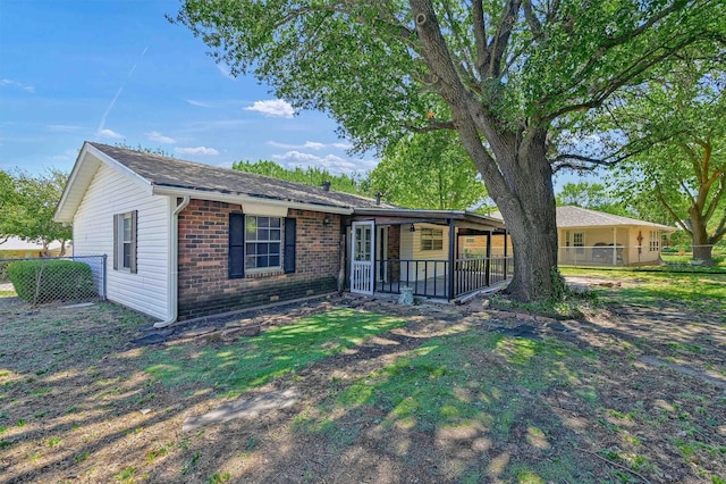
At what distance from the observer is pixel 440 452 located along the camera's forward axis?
2.61 metres

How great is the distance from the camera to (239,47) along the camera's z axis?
857 centimetres

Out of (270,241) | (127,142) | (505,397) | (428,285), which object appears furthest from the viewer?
(127,142)

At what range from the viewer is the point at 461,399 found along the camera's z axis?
11.4 feet

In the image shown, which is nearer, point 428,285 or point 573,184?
point 428,285

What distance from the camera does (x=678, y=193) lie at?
19516 millimetres

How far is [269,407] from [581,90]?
6911 mm

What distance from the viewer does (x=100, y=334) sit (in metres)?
5.93

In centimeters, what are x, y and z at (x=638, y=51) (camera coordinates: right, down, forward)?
(492, -340, 609)

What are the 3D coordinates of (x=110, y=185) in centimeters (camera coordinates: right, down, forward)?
(-657, -146, 886)

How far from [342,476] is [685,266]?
26947mm

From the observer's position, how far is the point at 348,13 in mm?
8102

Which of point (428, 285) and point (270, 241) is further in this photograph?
point (428, 285)

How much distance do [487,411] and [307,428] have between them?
1.68 metres

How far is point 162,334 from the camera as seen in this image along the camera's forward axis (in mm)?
5910

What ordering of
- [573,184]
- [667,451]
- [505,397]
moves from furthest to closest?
[573,184]
[505,397]
[667,451]

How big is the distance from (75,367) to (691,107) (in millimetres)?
15678

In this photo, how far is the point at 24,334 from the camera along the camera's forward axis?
5930 mm

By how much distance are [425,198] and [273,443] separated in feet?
76.8

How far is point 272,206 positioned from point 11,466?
614 centimetres

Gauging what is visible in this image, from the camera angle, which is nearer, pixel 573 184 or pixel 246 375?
pixel 246 375

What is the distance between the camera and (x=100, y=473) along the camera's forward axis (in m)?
2.41

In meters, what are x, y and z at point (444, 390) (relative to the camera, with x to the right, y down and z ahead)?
(0.88, 1.60, 3.68)
